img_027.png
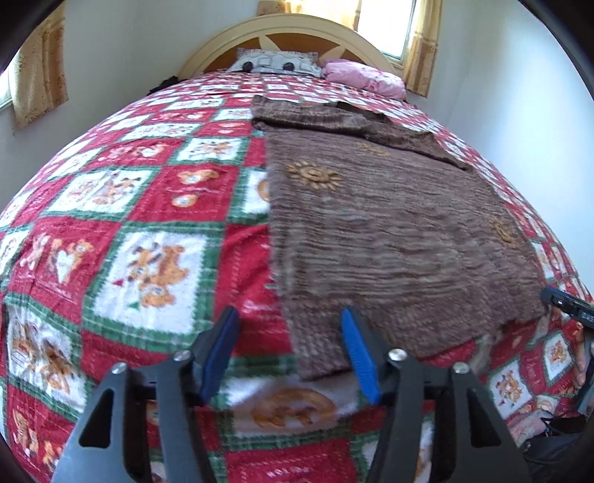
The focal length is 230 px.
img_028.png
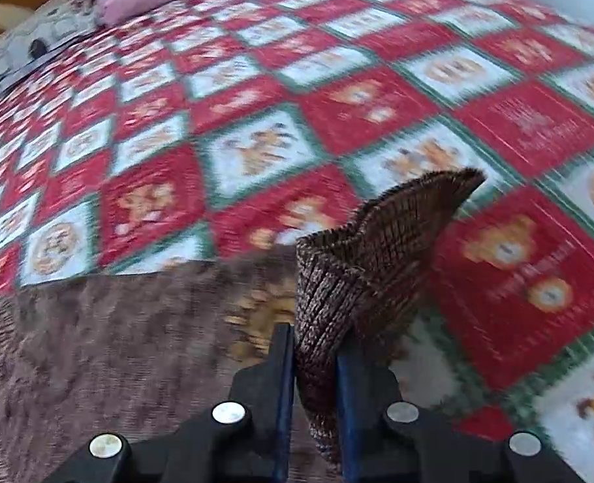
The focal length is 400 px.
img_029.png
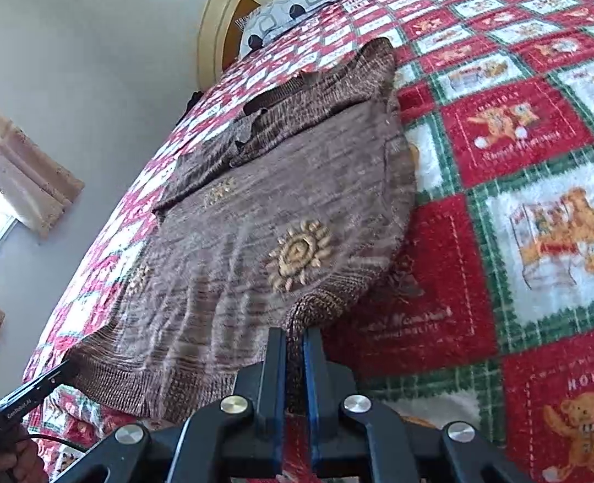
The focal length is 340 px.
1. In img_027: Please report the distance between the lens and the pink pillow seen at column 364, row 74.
I'd say 43.2 inches.
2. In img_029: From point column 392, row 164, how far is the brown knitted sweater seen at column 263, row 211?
Best guess: 5.3 inches.
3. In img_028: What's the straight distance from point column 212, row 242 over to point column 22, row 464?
roughly 7.3 inches
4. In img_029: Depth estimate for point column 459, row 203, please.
The depth is 7.0 inches.
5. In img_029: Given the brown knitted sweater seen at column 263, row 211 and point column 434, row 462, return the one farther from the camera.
The brown knitted sweater seen at column 263, row 211 is the more distant one.
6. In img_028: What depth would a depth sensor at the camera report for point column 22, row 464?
Point column 22, row 464 sits about 6.3 inches away.
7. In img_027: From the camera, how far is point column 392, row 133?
The camera is 16.2 inches from point column 392, row 133.
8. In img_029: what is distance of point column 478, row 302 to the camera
Somewhere near 5.6 inches.
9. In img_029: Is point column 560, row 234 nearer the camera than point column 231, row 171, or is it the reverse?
The nearer one is point column 560, row 234.
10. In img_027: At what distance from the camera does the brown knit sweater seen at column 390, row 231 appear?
7.1 inches or so.
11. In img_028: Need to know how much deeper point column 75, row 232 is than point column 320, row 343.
It's 7.6 inches deeper.
